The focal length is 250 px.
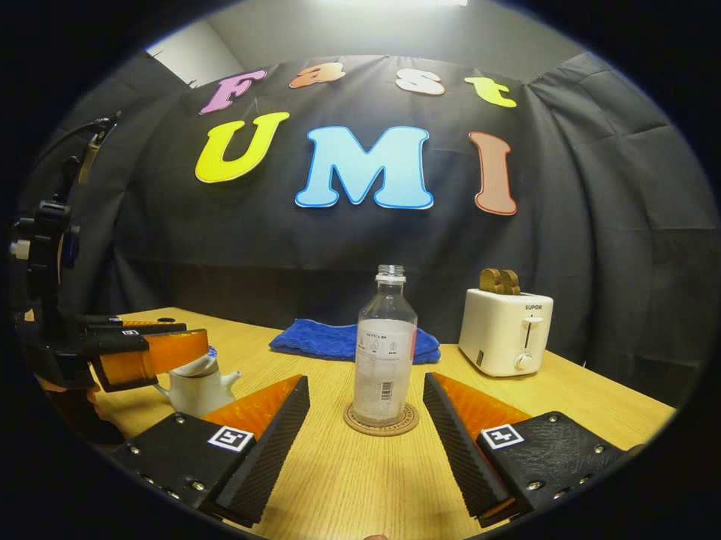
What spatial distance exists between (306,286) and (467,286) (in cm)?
39.6

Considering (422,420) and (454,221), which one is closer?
(422,420)

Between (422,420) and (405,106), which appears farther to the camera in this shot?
(405,106)

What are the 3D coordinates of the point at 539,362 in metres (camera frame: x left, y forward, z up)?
(-0.299, 0.287, -0.174)

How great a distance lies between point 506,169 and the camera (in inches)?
20.51

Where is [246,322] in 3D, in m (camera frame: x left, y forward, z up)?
(0.325, 0.613, -0.166)

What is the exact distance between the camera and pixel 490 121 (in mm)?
531

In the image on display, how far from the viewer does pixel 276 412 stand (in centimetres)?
9.1

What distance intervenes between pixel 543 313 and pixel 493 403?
11.51 inches

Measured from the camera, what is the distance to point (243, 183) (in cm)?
61.5

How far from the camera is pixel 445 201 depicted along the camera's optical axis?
0.539 meters

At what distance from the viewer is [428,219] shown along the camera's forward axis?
1.785ft

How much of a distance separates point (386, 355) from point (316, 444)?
127mm

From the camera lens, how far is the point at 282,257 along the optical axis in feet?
1.946

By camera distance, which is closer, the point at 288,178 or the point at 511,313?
the point at 511,313

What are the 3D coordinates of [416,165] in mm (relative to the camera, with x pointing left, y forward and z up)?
(-141, 548, 306)

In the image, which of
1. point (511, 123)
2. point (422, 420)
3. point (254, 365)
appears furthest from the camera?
point (511, 123)

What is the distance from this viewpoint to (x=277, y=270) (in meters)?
0.595

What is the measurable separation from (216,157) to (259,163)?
19.1 centimetres

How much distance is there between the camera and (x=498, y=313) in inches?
12.72

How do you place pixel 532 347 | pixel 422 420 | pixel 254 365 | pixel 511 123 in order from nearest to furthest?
pixel 422 420, pixel 532 347, pixel 254 365, pixel 511 123

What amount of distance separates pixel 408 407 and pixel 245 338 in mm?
408

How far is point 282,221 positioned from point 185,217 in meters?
0.350
